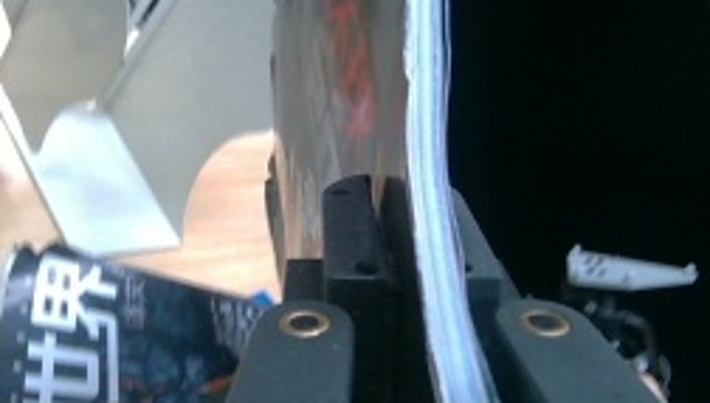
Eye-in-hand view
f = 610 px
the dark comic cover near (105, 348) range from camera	11.0 in
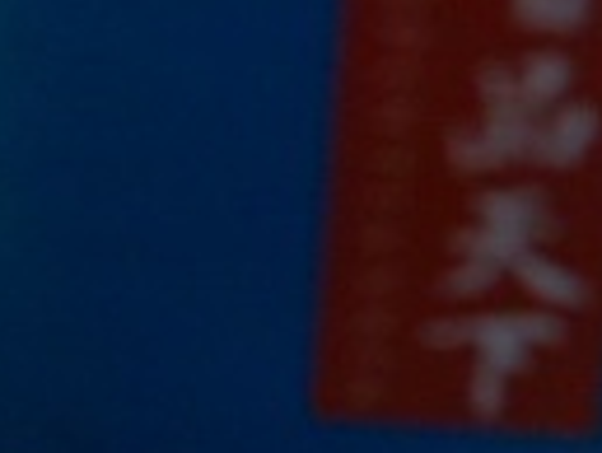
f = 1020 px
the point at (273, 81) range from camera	1.8 in
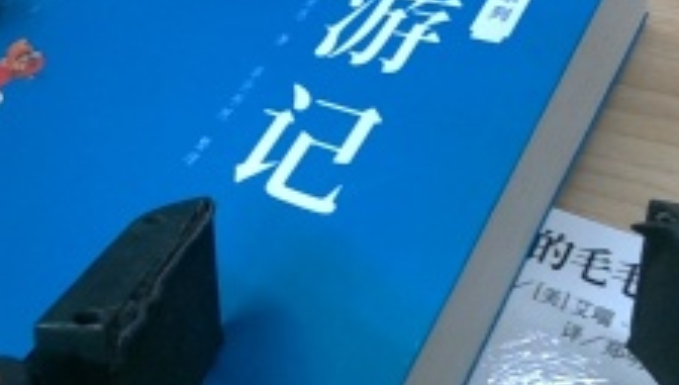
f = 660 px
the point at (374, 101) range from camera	4.8 in
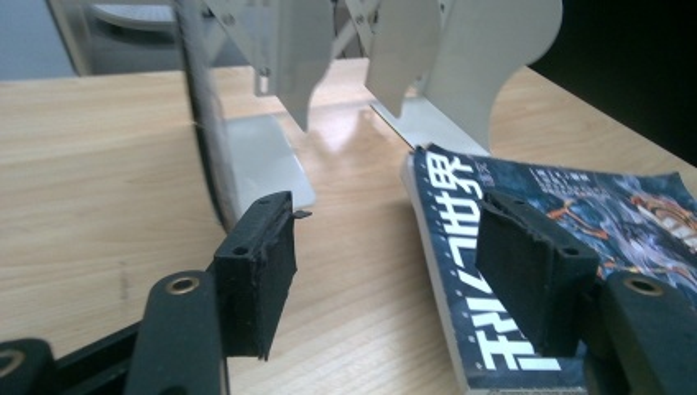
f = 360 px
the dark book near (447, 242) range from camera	9.0 in
